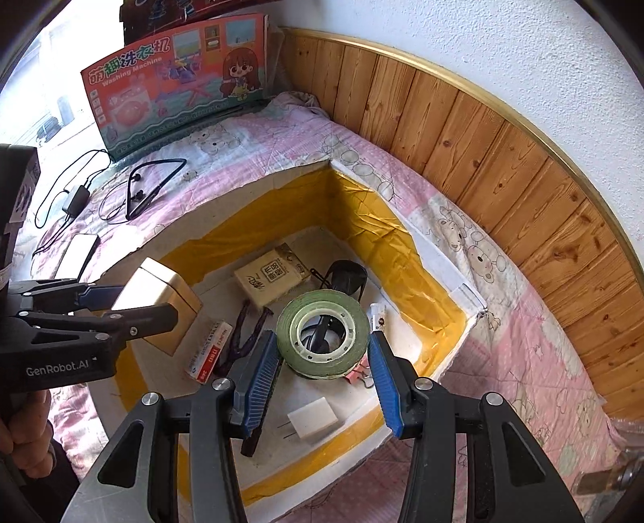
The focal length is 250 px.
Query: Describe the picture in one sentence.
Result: A black gripper with blue-tipped jaws reaches toward a green roll of tape in an open box of small items, set on a pink quilt beside a curved wooden panel.
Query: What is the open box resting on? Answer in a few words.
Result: a pink patterned quilt
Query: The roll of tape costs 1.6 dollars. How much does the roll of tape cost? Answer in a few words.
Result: 1.6 dollars
Query: how much deeper in the frame is the wood-panelled wall located at (503, 161) than pixel (229, 337)
I need it in millimetres. Reply in plain English.
Result: The wood-panelled wall located at (503, 161) is 70 mm farther back.
Query: the white charger located at (312, 419) or pixel (327, 175) nearer to camera
Reply in plain English.
Result: That would be the white charger located at (312, 419).
Query: Find the depth of the green tape roll located at (322, 334). I need it in millimetres. Reply in plain English.
Result: About 126 mm.
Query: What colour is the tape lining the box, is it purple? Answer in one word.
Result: Yellow
